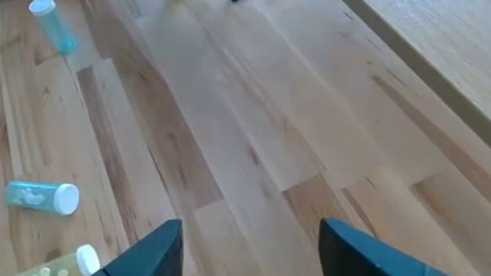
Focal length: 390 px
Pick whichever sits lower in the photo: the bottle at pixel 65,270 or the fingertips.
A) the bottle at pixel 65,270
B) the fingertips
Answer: A
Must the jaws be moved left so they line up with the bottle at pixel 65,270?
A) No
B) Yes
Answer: B
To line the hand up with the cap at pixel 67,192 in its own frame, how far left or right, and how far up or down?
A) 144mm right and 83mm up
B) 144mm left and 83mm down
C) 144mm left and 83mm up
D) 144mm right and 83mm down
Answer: B
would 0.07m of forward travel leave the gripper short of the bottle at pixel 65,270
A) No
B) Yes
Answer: B
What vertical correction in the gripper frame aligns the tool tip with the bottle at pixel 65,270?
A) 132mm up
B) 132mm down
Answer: B
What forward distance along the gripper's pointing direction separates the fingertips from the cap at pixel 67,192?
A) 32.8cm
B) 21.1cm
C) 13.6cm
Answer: B
